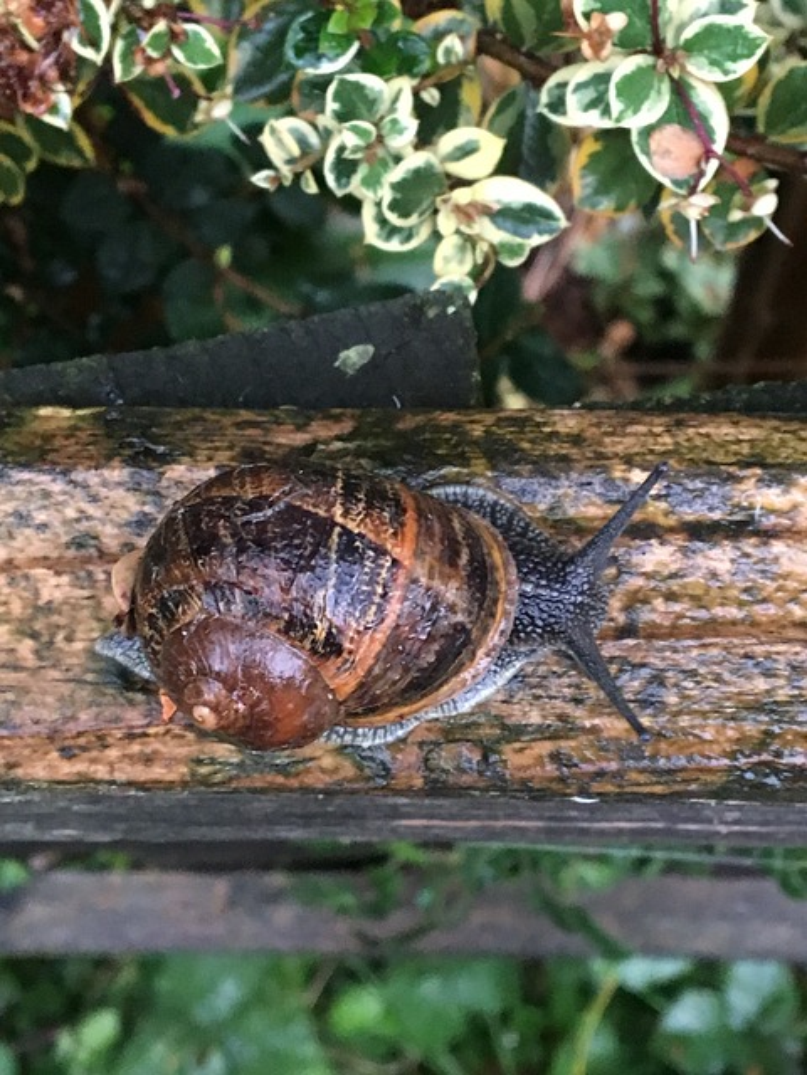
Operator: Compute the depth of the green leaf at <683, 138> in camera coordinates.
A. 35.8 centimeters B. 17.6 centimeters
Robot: B.
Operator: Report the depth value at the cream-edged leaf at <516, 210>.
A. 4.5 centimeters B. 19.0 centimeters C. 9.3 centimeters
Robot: B.
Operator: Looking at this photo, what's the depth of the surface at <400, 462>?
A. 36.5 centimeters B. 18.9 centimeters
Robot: B.
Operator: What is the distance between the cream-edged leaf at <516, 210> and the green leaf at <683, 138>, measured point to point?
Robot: 2.3 centimeters
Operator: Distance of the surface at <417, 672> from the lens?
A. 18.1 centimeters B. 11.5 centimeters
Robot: A.
